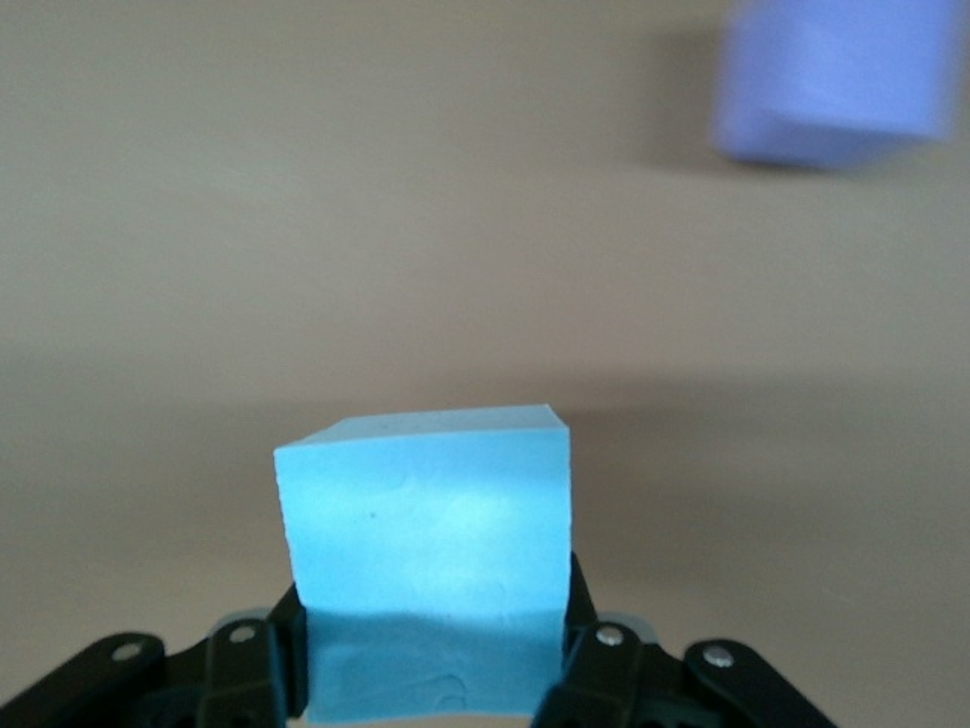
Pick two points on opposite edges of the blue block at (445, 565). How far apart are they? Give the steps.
Real span ≈ 5.7 cm
Edge pixels: (294, 575), (568, 557)
Span in pixels = sqrt((568 - 294)^2 + (575 - 557)^2) = 275 px
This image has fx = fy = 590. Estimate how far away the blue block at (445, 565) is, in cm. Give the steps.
Distance = focal length * real span / span in pixels = 590 * 5.7 / 275 = 12.2 cm
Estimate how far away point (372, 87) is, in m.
0.27
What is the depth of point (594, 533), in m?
0.30
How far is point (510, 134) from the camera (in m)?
0.27
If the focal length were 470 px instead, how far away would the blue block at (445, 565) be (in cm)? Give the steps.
Distance = focal length * real span / span in pixels = 470 * 5.7 / 275 = 9.7 cm
